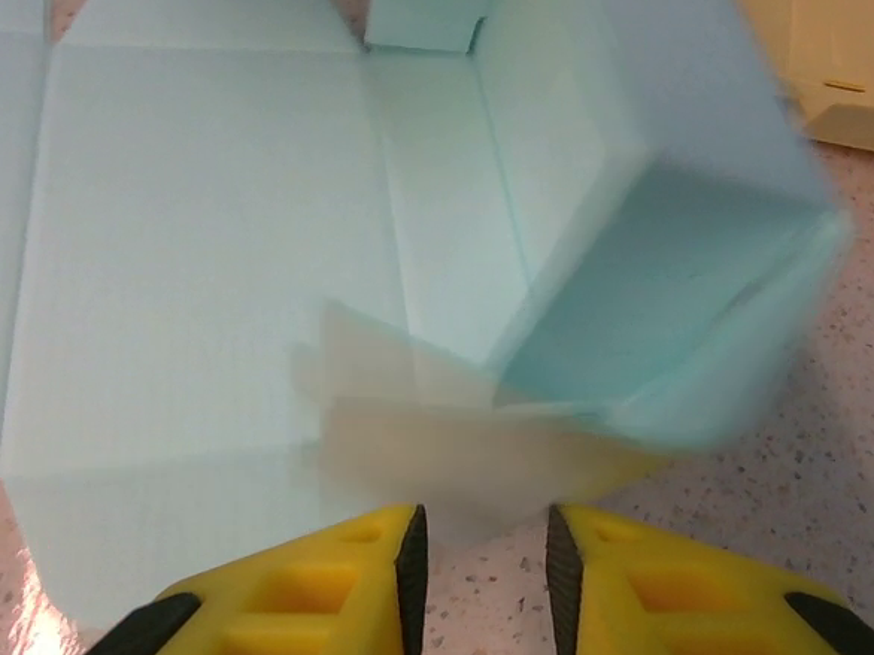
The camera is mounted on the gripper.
I'd like to know the vertical offset, gripper frame, from my fingers' line to the box at (x=853, y=30).

It's 7.3 cm up.

if the hand moves 60 cm straight ahead, does it still fall short of the box at (x=853, y=30)
True or false?

False

For alignment with the box at (x=853, y=30), is a rightward move of the end effector required? True or false?

True

